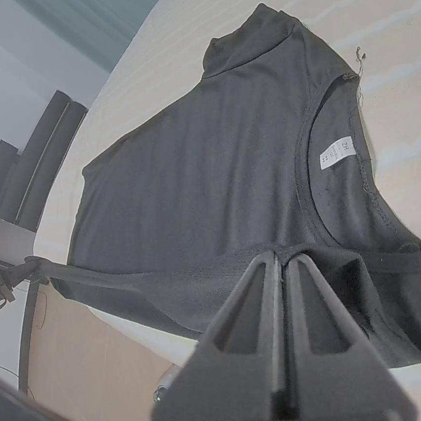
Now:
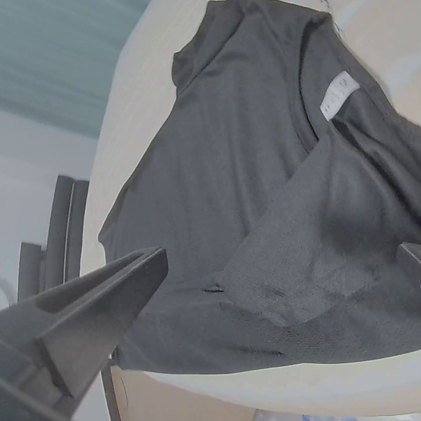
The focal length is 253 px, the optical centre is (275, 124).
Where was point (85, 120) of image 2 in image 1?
[103, 50]
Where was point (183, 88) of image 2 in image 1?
[210, 74]
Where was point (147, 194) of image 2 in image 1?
[145, 153]
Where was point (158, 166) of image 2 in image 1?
[163, 134]
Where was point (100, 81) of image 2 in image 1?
[129, 18]
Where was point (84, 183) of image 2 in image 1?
[81, 108]
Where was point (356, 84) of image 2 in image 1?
[353, 151]
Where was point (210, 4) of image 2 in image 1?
[261, 7]
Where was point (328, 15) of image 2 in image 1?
[357, 77]
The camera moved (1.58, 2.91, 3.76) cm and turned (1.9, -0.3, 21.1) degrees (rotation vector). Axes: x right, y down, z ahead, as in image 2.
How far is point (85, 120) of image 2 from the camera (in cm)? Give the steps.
Same point in image 1: (103, 50)
Lens distortion: too large to triangulate
Depth ≈ 208.4 cm
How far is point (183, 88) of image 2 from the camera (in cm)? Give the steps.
Same point in image 1: (210, 74)
Lens distortion: small
Corrected for the turn = (210, 74) rotated by (-1.9, 0.3, -21.1) degrees = (200, 109)
Parallax in y = 109 - 88 = 21 px
Pixels from centre = 109 - 124 = -15 px
Depth = (focal length * move down - pixels from centre * move ahead) / parallax = (253 * 2.91 - (-15) * 3.76) / 21 = (736.23 - (-56.4)) / 21 = 792.63 / 21 = 37.7 cm
